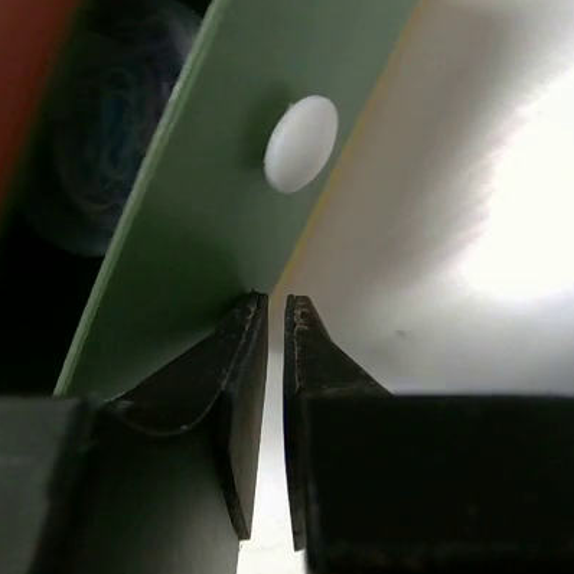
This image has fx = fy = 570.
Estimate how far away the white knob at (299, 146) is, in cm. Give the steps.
Actual size ≈ 2.2 cm
Opposite edges: (278, 190), (324, 98)
Size in the image = sqrt((324 - 278)^2 + (190 - 98)^2) = 103 px
Depth = focal length * actual size / size in the image = 570 * 2.2 / 103 = 12.2 cm
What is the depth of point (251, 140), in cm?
11.7
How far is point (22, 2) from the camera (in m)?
0.092
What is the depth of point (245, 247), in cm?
13.9
